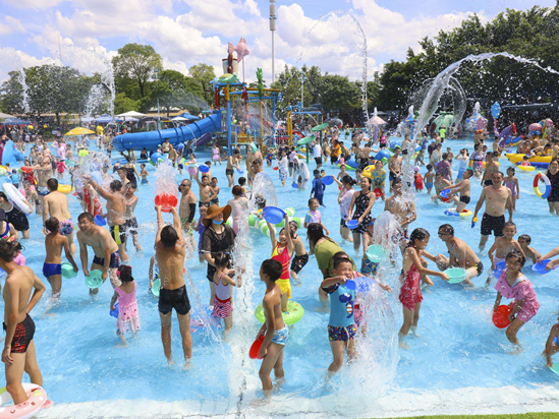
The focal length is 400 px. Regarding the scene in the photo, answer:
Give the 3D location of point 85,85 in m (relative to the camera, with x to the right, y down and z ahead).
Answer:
(-26.71, -17.00, 52.36)

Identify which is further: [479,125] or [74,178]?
[479,125]

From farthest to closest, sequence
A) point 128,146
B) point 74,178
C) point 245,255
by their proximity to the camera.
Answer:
point 128,146 → point 74,178 → point 245,255

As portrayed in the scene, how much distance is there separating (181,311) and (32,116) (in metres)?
64.6

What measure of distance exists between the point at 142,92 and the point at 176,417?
63.1 meters

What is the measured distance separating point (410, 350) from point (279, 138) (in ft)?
76.0

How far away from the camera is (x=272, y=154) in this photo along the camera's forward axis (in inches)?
885

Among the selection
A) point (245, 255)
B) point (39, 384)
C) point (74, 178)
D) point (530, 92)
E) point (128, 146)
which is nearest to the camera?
point (39, 384)

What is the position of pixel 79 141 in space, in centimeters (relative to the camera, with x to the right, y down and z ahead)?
(-1845, -627, 3527)

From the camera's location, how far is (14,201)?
23.3 feet

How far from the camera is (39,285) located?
13.4ft

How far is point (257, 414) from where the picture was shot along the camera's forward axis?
3.80m

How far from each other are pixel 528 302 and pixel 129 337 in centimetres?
483

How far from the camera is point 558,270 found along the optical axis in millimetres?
7540

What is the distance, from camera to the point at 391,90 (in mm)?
47908

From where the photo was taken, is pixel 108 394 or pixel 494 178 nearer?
pixel 108 394

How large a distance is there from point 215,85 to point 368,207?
1711 centimetres

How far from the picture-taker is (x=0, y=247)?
335 centimetres

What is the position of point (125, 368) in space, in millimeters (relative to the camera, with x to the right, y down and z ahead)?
(-1811, 1873, 4549)

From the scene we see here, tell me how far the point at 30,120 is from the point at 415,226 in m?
58.1

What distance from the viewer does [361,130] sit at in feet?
133

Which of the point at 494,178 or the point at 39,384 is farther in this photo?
the point at 494,178

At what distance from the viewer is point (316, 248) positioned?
480 centimetres
